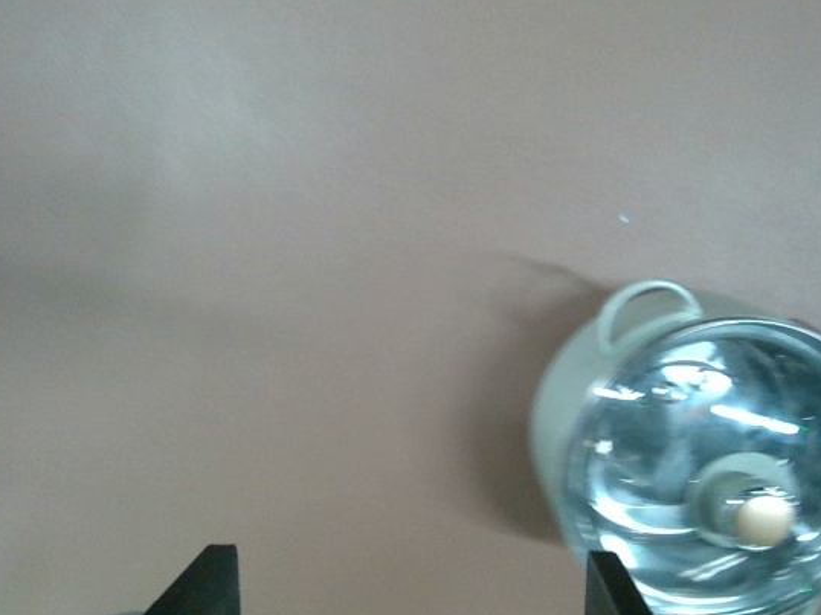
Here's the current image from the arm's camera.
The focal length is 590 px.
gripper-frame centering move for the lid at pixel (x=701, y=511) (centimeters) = 17.5 to the right, 5.8 down
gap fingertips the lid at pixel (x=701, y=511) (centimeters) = 28.6
